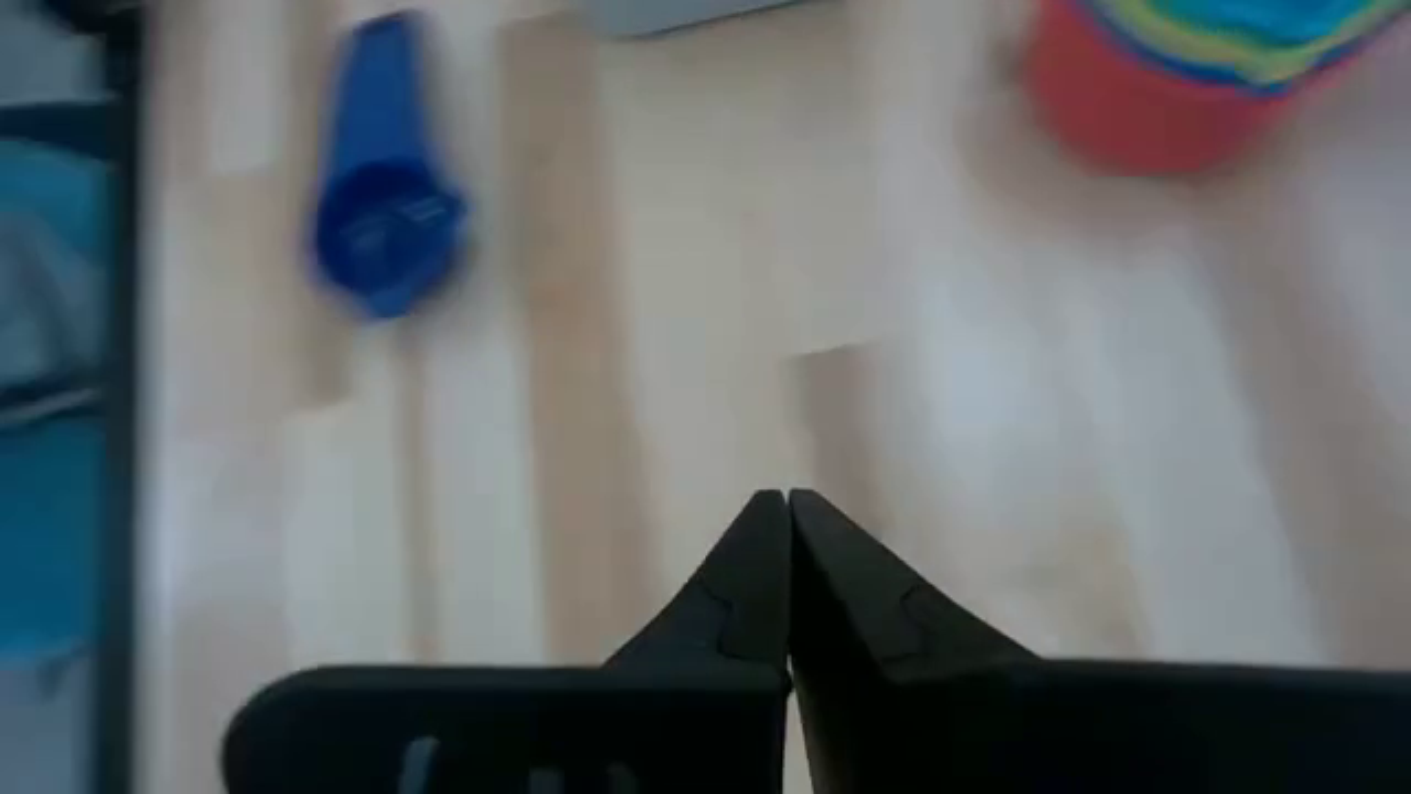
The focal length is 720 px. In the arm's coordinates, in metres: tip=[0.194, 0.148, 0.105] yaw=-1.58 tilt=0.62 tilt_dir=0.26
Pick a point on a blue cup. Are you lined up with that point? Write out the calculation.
Blue cup: pixel (389, 219)
Going straight down, the gripper lands at: (821, 549)
Offset right in the image: about -0.148 m
Offset up in the image: about 0.116 m
Image right, in the arm's axes = (cos(yaw), sin(yaw)) = (cos(-1.58), sin(-1.58)) = (-0.009, -1.000)
Image up, in the arm's axes = (-sin(yaw), cos(yaw)) = (1.000, -0.009)
Move = offset right * image right + offset up * image up = -0.148 * (-0.009, -1.000) + 0.116 * (1.000, -0.009) = (0.117, 0.147) m
Goal = tip + move = (0.194, 0.148) + (0.117, 0.147) = (0.311, 0.295) m
Length of the move = sqrt(0.117^2 + 0.147^2) = 0.188 m
Lined up (within 0.02 m)? 0.188 >= 0.02, so no
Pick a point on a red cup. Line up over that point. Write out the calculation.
Red cup: pixel (1154, 122)
Going straight down, the gripper lands at: (821, 549)
Offset right in the image: about 0.102 m
Offset up in the image: about 0.121 m
Image right, in the arm's axes = (cos(yaw), sin(yaw)) = (cos(-1.58), sin(-1.58)) = (-0.009, -1.000)
Image up, in the arm's axes = (-sin(yaw), cos(yaw)) = (1.000, -0.009)
Move = offset right * image right + offset up * image up = 0.102 * (-0.009, -1.000) + 0.121 * (1.000, -0.009) = (0.120, -0.103) m
Goal = tip + move = (0.194, 0.148) + (0.120, -0.103) = (0.314, 0.045) m
Length of the move = sqrt(0.120^2 + (-0.103)^2) = 0.158 m
Lined up before moving (within 0.02 m)? 0.158 >= 0.02, so no
